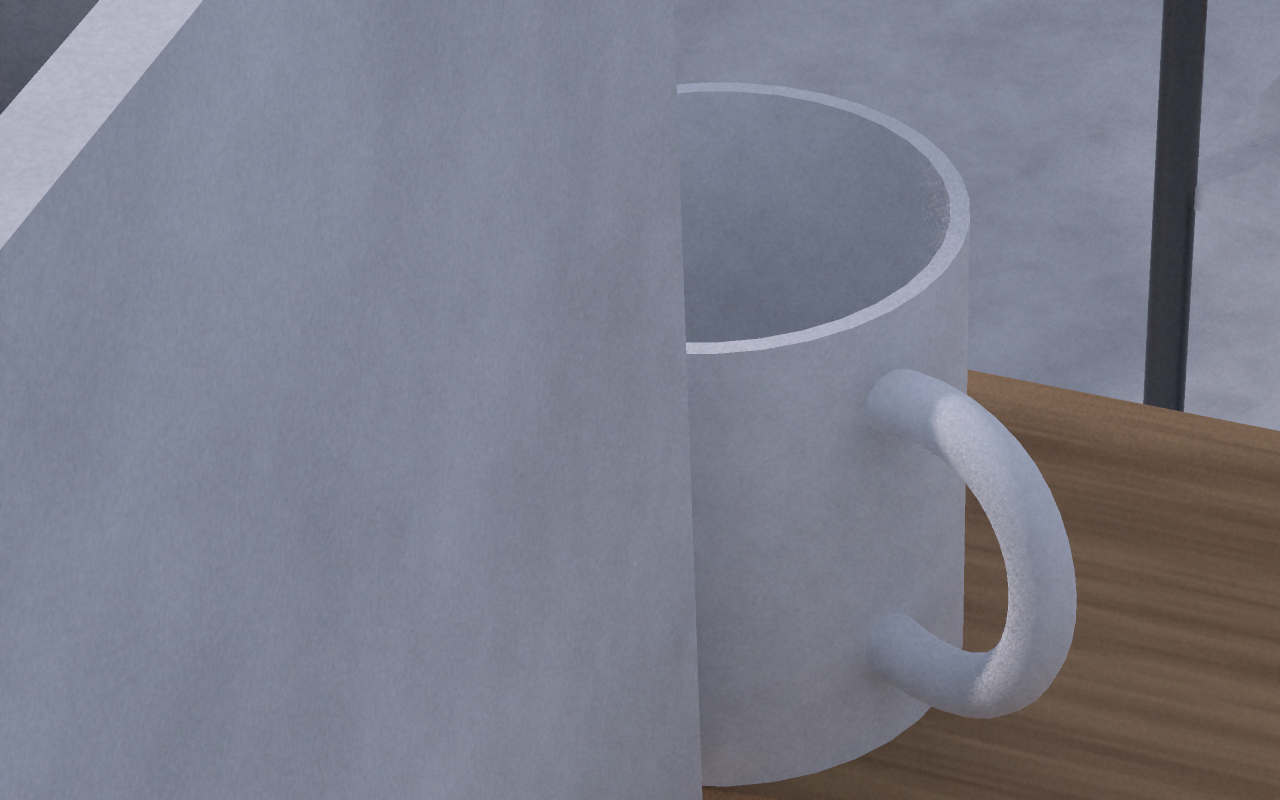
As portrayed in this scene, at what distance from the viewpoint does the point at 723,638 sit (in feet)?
1.770

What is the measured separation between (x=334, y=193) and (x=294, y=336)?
1.6 centimetres

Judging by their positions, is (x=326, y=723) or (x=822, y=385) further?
(x=822, y=385)

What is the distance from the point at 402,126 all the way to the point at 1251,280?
1924 mm

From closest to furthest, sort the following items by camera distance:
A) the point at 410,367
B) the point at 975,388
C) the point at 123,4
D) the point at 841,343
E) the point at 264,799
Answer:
the point at 123,4 → the point at 264,799 → the point at 410,367 → the point at 841,343 → the point at 975,388

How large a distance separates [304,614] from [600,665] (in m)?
0.120

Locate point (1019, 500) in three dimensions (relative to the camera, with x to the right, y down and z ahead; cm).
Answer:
(5.4, 1.4, 50.8)

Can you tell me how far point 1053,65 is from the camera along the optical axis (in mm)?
2484

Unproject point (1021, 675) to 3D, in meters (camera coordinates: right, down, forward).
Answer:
(0.056, 0.041, 0.522)

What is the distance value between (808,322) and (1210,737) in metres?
0.097

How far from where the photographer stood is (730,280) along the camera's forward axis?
23.43 inches

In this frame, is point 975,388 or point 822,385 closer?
point 822,385

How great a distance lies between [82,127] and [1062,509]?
34.9cm

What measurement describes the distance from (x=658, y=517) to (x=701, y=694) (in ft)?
0.214

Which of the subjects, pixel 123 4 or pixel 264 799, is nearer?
pixel 123 4

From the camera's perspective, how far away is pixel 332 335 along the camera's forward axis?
349 millimetres

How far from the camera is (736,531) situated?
1.734ft

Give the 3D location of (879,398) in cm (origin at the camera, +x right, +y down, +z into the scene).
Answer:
(3.5, 0.0, 52.2)

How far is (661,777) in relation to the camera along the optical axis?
0.509 metres

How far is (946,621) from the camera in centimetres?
56.7

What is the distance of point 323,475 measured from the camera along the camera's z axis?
35.2 cm

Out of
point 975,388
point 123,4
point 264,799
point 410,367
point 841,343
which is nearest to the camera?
point 123,4

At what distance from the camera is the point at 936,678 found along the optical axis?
539 millimetres
